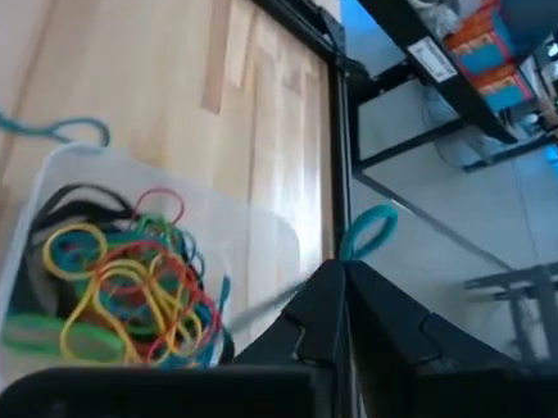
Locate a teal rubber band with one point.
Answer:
(367, 227)

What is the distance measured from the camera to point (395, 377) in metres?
0.067

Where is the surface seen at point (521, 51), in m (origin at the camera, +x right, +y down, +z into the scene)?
(0.739, -0.480, 1.213)

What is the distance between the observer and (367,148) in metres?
2.303

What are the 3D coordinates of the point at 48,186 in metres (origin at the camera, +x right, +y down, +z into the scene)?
(-0.161, -0.016, 0.305)

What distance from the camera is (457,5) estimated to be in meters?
1.146

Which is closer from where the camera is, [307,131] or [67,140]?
[67,140]

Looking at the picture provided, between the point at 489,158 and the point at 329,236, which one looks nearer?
the point at 329,236

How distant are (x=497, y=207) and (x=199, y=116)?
395.4 centimetres

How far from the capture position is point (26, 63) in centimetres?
31.9

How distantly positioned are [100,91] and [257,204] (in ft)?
0.587

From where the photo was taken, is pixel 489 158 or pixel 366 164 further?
pixel 489 158

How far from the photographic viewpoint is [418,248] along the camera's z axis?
244.7cm

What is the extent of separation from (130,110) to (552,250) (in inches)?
177.08

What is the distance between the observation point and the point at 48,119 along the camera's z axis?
318 millimetres

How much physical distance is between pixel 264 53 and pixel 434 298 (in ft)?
7.274

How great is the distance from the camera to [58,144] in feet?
1.043

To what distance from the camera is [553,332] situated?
2.304 metres
